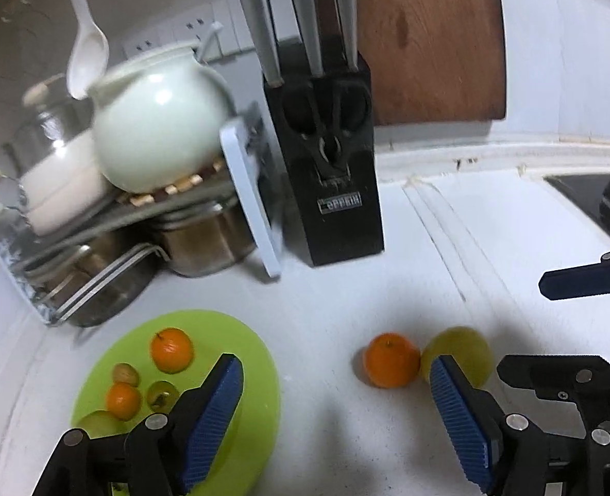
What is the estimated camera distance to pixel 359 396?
21.3 cm

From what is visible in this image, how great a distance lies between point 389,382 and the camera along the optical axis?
7.84 inches

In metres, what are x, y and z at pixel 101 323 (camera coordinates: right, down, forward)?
(-0.275, 0.093, 0.354)

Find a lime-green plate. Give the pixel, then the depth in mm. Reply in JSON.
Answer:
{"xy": [242, 339], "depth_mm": 261}

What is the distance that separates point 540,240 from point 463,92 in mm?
233

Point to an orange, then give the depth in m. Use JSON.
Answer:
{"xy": [171, 349], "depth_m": 0.248}

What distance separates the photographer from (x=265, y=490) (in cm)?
16.7

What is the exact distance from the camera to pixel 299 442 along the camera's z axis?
7.59 inches

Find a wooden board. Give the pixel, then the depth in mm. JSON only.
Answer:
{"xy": [428, 25], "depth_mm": 323}

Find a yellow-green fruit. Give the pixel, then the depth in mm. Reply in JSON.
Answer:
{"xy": [464, 352], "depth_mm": 175}

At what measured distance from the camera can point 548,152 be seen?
42.7cm

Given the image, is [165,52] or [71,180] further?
[71,180]

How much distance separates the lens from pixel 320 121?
24.3 centimetres

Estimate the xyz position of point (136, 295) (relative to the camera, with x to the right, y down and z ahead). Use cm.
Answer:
(-22.5, 5.7, 37.6)

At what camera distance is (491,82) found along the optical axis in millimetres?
358

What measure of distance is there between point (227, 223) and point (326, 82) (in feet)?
0.643

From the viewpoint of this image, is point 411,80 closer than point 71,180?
No

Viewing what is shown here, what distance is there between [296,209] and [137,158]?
0.257 m

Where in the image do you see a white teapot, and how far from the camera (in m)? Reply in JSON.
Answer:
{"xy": [160, 122], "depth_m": 0.235}

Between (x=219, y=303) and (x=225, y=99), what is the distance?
0.209 meters

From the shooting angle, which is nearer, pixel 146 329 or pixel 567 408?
pixel 567 408

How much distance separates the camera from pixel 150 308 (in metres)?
0.356

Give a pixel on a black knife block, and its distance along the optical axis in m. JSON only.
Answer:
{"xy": [327, 159], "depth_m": 0.284}
